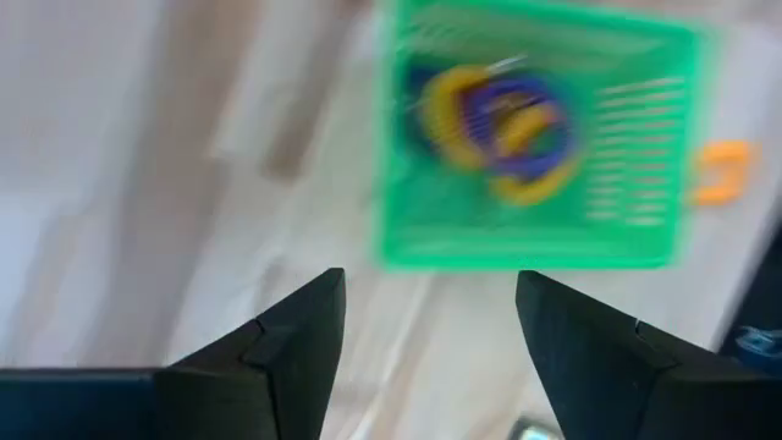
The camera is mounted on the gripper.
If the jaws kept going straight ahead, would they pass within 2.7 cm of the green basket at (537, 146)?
no
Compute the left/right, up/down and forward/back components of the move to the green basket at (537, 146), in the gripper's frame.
right 6.0 cm, up 2.5 cm, forward 10.0 cm
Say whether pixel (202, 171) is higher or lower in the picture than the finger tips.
higher
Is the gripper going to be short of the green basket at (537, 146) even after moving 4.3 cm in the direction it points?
yes
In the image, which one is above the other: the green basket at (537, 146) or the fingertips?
the green basket at (537, 146)
